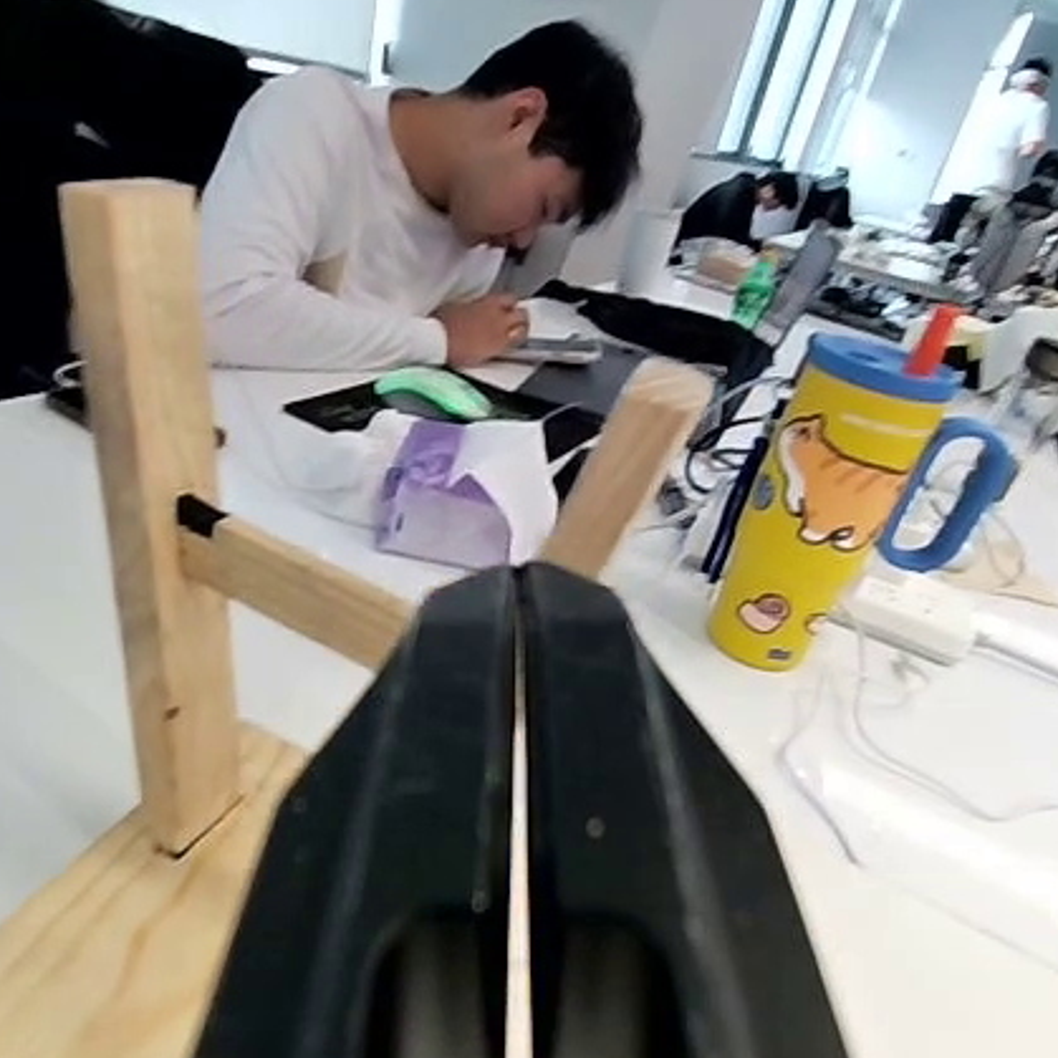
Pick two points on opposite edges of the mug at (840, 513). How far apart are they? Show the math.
True span ≈ 12.3 cm
Opposite edges: (755, 478), (951, 559)
Span in pixels = √((951 − 755)² + (559 − 478)²) = 212 px
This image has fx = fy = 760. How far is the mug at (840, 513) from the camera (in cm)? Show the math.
Distance = focal length × true span / span in pixels = 760 × 12.3 / 212 = 44.1 cm
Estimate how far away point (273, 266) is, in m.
0.791
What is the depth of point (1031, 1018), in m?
0.314
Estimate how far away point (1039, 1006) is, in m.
0.320
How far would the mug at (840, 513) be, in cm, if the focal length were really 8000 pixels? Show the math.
Distance = focal length × true span / span in pixels = 8000 × 12.3 / 212 = 464.2 cm
